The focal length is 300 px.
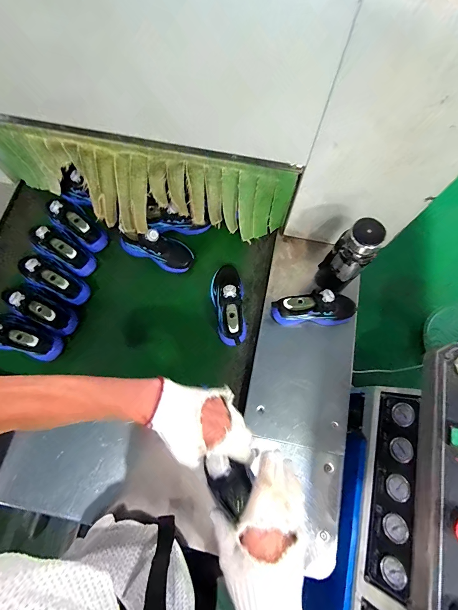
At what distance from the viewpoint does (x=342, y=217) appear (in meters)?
0.714

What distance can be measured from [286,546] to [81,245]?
796 mm

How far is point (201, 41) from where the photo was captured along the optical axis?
0.468 m

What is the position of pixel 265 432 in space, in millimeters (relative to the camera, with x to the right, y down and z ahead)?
(82, 289, 686)

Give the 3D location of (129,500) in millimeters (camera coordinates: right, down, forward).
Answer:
(-233, 455, 705)

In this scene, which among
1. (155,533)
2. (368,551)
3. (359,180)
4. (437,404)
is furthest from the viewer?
(368,551)

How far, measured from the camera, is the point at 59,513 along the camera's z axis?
634 mm

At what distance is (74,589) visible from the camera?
0.996 ft

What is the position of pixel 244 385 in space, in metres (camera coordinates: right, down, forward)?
(0.038, 0.196, 0.734)

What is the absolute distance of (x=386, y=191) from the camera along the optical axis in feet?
2.029

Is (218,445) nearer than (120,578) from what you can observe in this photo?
Yes

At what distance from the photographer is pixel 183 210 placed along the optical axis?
2.388 ft

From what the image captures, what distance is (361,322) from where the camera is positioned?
1.529m

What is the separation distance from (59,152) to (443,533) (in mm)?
1033

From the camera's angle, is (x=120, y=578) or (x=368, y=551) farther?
(x=368, y=551)

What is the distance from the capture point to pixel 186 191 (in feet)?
2.373

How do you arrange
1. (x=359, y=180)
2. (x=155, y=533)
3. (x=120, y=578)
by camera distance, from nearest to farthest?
(x=120, y=578) < (x=155, y=533) < (x=359, y=180)

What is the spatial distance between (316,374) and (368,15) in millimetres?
641

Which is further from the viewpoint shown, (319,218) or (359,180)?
(319,218)

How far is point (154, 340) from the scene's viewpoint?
0.834 m

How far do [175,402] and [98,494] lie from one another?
1.341 feet

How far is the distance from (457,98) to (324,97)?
183mm

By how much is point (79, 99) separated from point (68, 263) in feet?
1.206
